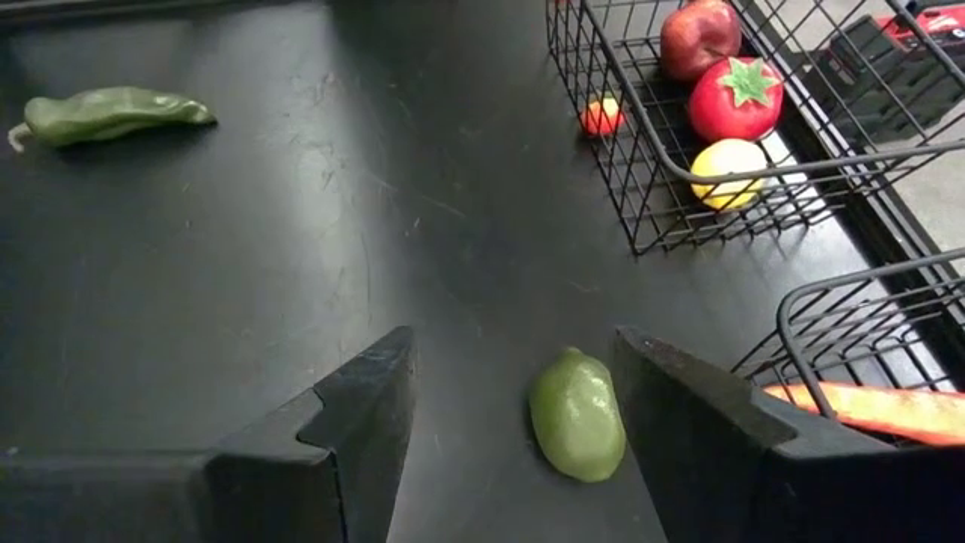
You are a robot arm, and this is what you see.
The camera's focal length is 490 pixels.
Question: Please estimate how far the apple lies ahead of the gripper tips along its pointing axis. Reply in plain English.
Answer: About 35.8 centimetres.

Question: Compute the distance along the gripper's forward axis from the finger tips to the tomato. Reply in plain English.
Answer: The tomato: 30.3 centimetres.

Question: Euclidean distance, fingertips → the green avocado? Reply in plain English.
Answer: Close to 18.3 centimetres.

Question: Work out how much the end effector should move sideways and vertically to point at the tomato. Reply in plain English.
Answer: That's 18.7 centimetres right and 4.6 centimetres up.

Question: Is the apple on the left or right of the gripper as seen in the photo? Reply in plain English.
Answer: Looks like right.

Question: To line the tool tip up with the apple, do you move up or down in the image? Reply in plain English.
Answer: Head up to aim at the apple.

